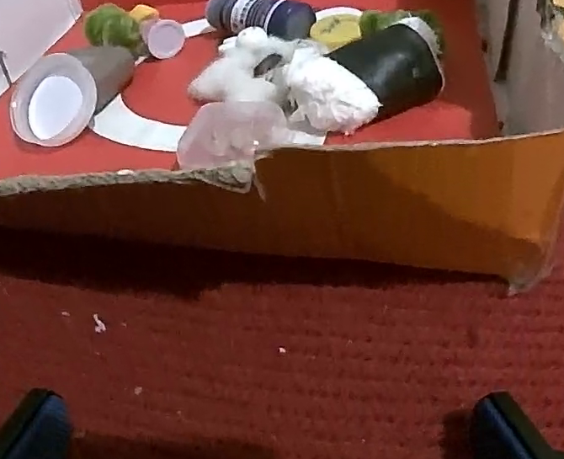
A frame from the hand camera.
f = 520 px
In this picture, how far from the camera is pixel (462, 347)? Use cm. 12.8 centimetres
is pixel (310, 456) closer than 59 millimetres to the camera No
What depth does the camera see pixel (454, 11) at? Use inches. 10.1 inches
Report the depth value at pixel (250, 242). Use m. 0.140 metres
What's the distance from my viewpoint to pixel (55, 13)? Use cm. 30.8 centimetres
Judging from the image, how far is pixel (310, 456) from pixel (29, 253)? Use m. 0.122 metres
